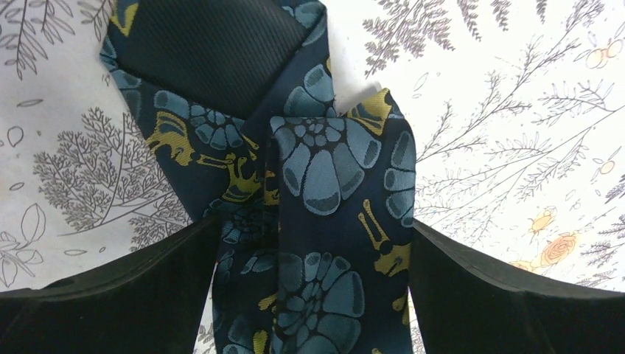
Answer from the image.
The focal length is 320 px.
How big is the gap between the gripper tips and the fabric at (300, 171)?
1.9 in

